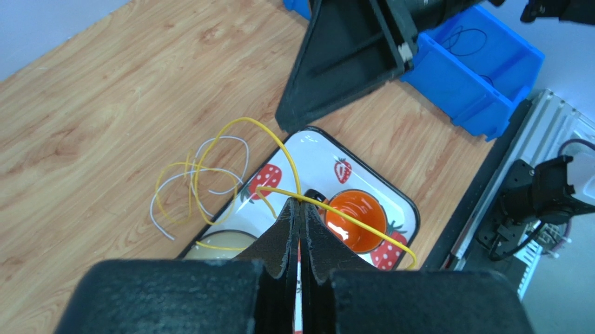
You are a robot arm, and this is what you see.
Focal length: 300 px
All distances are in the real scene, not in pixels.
pixel (135, 70) distance from pixel (44, 182): 225 millimetres
pixel (103, 91) distance from pixel (396, 178): 519 millimetres
pixel (208, 57) distance from pixel (501, 166): 595 millimetres
